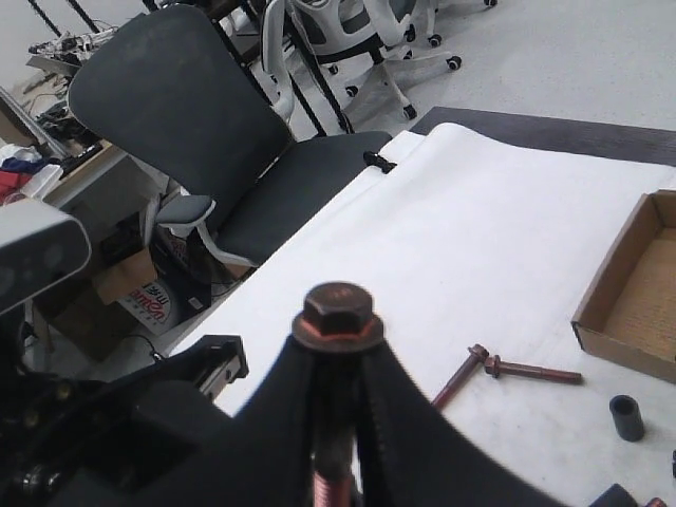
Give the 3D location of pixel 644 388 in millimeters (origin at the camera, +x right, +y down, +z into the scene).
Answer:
(225, 115, 383)

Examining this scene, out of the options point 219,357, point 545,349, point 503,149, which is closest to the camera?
point 219,357

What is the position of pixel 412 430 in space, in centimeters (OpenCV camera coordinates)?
(1.1, 3.0, 7.9)

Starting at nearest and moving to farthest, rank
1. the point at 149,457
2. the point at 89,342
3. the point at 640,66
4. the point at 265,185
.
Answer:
the point at 149,457, the point at 265,185, the point at 640,66, the point at 89,342

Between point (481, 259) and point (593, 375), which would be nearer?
point (593, 375)

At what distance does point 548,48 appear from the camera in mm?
2241

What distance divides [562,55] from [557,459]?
6.946 feet

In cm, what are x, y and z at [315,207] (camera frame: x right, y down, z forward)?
(-6.3, -6.4, 138.9)

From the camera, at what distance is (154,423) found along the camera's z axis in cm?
15.9

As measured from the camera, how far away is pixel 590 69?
6.506 feet

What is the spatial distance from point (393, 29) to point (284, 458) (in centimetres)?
235.3

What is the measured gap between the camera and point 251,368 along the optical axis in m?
0.60

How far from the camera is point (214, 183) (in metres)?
1.57

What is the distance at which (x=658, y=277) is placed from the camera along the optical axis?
43.8cm

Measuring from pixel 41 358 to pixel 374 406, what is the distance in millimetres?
2534

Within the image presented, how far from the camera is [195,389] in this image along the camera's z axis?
174 millimetres

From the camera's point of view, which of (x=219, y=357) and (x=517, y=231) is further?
(x=517, y=231)

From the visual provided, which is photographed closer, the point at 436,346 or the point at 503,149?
the point at 436,346

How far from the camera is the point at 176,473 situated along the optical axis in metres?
0.07

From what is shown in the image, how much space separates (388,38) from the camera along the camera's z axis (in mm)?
2254

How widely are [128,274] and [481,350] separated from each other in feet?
5.68

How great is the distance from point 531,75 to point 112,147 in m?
1.63

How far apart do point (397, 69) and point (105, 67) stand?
5.438 ft
